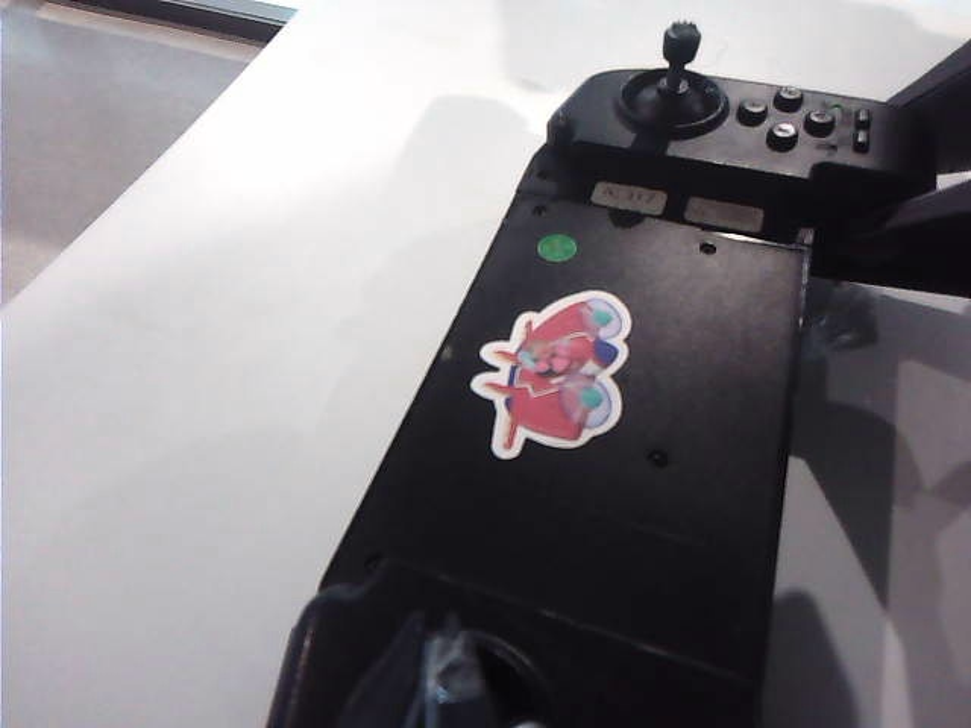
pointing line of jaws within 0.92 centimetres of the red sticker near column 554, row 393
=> No
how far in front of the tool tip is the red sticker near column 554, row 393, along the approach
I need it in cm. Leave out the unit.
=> 6.5
